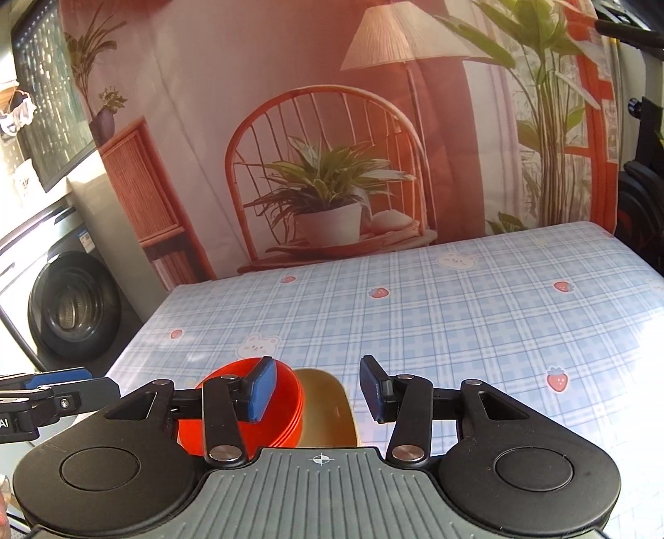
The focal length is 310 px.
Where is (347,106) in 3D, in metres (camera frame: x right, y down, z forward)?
(0.050, -0.340, 0.503)

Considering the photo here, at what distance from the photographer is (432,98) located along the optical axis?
1.533ft

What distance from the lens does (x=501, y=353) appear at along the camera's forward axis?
29.2 centimetres

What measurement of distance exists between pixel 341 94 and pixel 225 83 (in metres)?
0.23

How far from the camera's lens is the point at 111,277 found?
1.27m

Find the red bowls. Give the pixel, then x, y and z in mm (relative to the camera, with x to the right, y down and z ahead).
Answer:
(286, 401), at (-30, 100, 262)

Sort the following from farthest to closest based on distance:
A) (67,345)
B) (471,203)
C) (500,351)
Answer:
(67,345)
(471,203)
(500,351)

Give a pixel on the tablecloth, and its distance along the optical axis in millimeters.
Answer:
(456, 316), 365 millimeters

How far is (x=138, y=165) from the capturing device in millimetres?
611

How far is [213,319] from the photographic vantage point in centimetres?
52.8

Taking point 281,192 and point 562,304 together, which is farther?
point 281,192

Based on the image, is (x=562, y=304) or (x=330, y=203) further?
(x=330, y=203)

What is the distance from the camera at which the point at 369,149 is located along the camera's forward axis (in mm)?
549

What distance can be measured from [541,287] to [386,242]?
36.7 cm

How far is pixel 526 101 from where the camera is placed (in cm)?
42.3

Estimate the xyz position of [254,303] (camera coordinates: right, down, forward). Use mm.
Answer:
(-115, 24, 534)

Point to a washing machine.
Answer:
(69, 307)

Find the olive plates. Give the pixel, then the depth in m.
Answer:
(327, 411), 0.263 m

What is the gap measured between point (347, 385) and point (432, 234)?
442mm

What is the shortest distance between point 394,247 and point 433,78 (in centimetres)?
37.4

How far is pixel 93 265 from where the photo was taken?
1166 millimetres
